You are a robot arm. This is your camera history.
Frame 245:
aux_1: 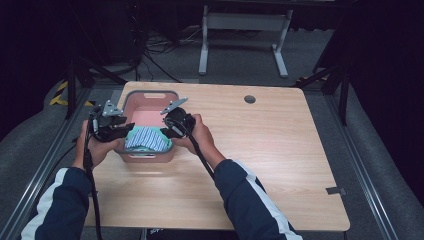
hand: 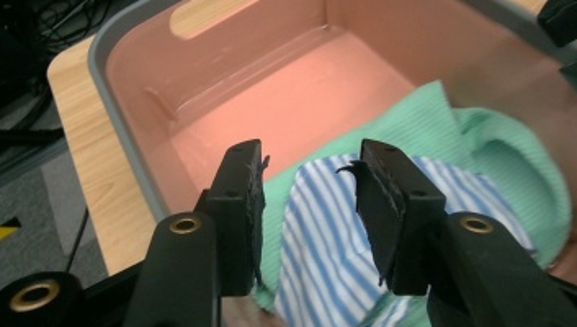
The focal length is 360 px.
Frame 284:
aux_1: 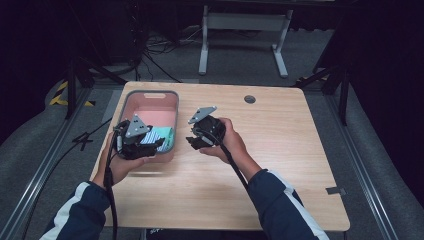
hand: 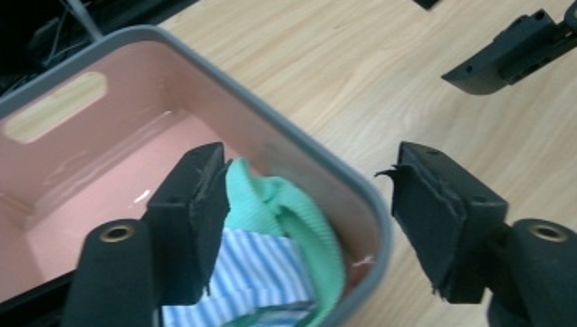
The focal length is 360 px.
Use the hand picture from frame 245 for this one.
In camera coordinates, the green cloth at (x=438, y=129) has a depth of 21.5 centimeters.
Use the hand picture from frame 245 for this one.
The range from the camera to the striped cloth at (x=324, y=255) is 18.4 centimeters.
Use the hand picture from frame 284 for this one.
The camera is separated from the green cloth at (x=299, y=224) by 23.2 centimeters.
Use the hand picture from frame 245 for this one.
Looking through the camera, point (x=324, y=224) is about 19.3 centimeters away.
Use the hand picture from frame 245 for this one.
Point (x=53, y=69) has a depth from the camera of 34.7 centimeters.
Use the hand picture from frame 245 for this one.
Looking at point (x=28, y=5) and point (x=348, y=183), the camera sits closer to point (x=348, y=183).
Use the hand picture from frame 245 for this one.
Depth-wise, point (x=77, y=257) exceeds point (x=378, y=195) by 91.3 centimeters.
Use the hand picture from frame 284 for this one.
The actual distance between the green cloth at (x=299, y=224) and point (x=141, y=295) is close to 17.9 centimeters.
